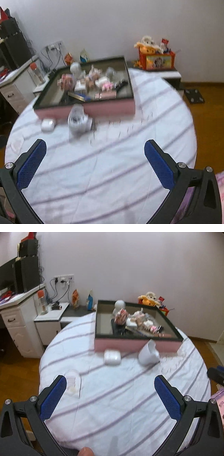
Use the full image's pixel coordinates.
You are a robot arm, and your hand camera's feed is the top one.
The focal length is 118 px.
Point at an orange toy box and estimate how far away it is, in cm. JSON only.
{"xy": [157, 59], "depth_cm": 86.4}
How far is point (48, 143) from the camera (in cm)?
27.6
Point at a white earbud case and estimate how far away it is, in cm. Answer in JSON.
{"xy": [48, 124], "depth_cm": 30.2}
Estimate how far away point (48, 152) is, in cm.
25.7
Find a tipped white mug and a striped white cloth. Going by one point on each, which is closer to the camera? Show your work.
Tipped white mug: at (77, 122), depth ~ 26.6 cm
Striped white cloth: at (106, 157), depth ~ 21.7 cm
Depths: 21.7 < 26.6
Closer to the camera: striped white cloth
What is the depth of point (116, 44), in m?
1.060
